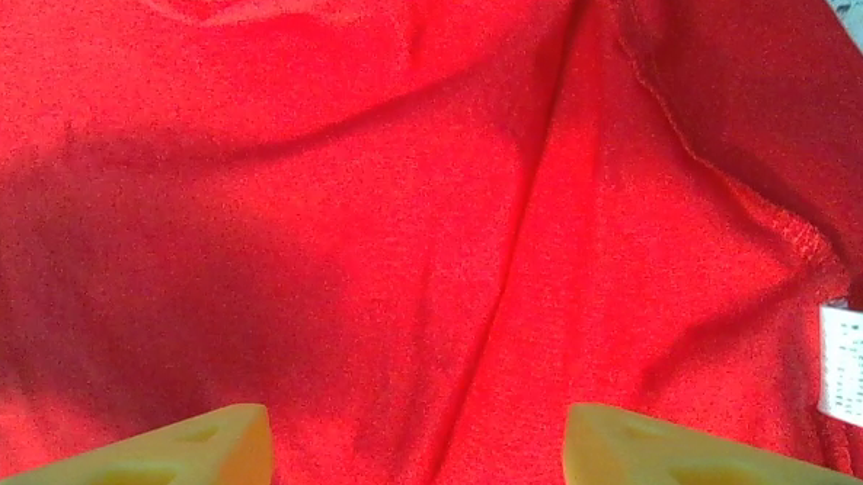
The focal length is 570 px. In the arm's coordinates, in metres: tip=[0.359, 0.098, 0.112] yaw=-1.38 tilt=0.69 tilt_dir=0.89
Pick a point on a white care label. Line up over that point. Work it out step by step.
White care label: at (841, 367)
Where the gripper would land: (562, 342)
Gap right in the image ≈ 0.070 m
Gap up in the image ≈ 0.000 m
Image right, in the arm's axes = (cos(yaw), sin(yaw)) = (cos(-1.38), sin(-1.38)) = (0.190, -0.982)
Image up, in the arm's axes = (-sin(yaw), cos(yaw)) = (0.982, 0.190)
Move = gap right * image right + gap up * image up = 0.070 * (0.190, -0.982) + 0.000 * (0.982, 0.190) = (0.013, -0.069) m
New position = tip + move = (0.359, 0.098) + (0.013, -0.069) = (0.372, 0.029) m
Length of the move = sqrt(0.013^2 + (-0.069)^2) = 0.070 m
Already lined up (within 0.02 m)? 0.070 >= 0.02, so no
